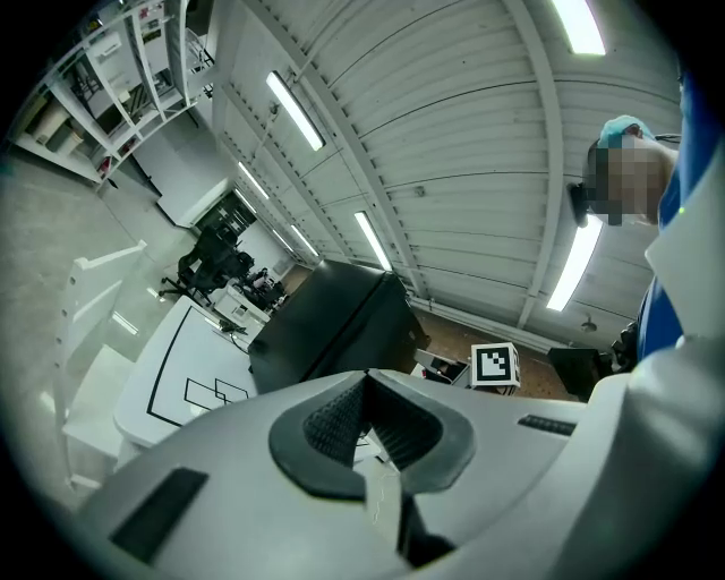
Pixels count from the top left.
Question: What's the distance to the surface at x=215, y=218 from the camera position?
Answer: 4.36 metres, roughly.

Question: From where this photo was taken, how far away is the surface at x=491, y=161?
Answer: I'd estimate 1.13 metres.

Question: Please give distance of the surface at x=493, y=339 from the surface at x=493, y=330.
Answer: That's roughly 0.22 metres.

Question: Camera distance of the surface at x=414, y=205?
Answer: About 2.14 metres.

